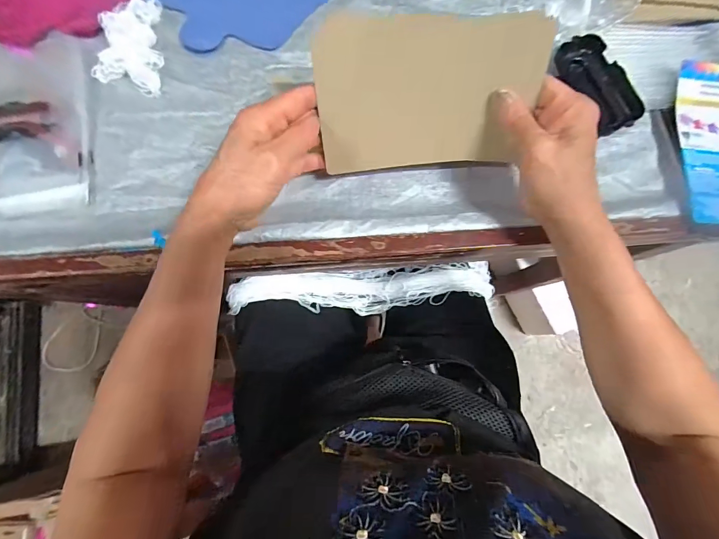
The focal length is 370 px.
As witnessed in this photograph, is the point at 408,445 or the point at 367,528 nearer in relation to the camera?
the point at 367,528

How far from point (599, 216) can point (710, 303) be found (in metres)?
1.14

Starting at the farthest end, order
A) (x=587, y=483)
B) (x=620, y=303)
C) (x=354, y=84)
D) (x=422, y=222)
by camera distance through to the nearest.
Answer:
(x=587, y=483), (x=422, y=222), (x=354, y=84), (x=620, y=303)

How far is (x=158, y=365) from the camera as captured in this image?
265 millimetres

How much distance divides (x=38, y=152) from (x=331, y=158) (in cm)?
29.9

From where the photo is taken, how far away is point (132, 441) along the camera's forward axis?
0.27m

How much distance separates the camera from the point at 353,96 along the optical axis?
34.0 centimetres

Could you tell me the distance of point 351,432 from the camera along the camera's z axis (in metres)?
0.30

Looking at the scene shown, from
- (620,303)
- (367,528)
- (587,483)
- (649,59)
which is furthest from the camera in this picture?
(587,483)

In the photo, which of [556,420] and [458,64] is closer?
[458,64]

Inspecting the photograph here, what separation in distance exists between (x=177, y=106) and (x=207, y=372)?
280mm

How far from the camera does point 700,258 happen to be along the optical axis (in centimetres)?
105.7

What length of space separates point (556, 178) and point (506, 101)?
0.254 feet

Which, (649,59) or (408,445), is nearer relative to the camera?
(408,445)

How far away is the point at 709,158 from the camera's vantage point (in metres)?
0.39

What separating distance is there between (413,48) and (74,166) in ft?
1.15

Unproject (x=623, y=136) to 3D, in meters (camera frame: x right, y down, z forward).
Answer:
(0.286, -0.144, 0.402)

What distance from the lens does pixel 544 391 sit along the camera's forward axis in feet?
3.40

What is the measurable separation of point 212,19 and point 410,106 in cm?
24.9

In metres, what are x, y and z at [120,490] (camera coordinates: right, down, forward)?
(-0.170, 0.158, 0.258)

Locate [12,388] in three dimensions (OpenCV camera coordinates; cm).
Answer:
(-83.7, 28.7, 88.0)

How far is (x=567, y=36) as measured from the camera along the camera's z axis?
0.41m

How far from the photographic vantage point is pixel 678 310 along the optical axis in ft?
3.58
